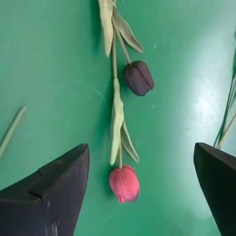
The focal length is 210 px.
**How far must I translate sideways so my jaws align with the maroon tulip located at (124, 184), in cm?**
Roughly 1.1 cm to the left.

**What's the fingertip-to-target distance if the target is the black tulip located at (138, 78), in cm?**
The gap is 18.0 cm.

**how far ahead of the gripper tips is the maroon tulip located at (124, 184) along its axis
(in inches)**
5.0 in from the fingertips.

